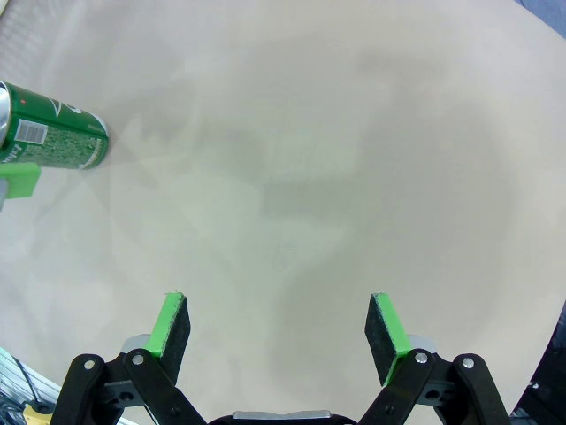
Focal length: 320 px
Q: Work out whether the can at (x=56, y=138) or the spot at (x=198, y=166) is the more distant one. Format: JSON
A: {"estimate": "spot at (x=198, y=166)"}
Q: what is distance between the can at (x=56, y=138) and the spot at (x=530, y=211)
Use meters. Format: JSON
A: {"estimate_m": 0.427}
Q: Not the pixel distance, the real one: how far is the spot at (x=277, y=280) from the spot at (x=198, y=166), in meters? Format: JSON
A: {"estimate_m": 0.118}
Q: Tell me the distance from the viewpoint to the spot at (x=513, y=105). Use meters. Format: JSON
A: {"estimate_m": 0.253}
Q: What depth would a depth sensor at the camera report for the spot at (x=289, y=348), in meters? Format: JSON
A: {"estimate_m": 0.277}
Q: Distance of the spot at (x=289, y=348) relative to the spot at (x=389, y=273), in meters? Format: JSON
A: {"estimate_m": 0.113}
Q: Distance of the spot at (x=492, y=173) from the lens, in meters? Format: JSON
A: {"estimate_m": 0.260}
Q: Tell me how far into the scene the spot at (x=277, y=280) sits, measured from the camera. Use meters. Format: JSON
A: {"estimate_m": 0.270}
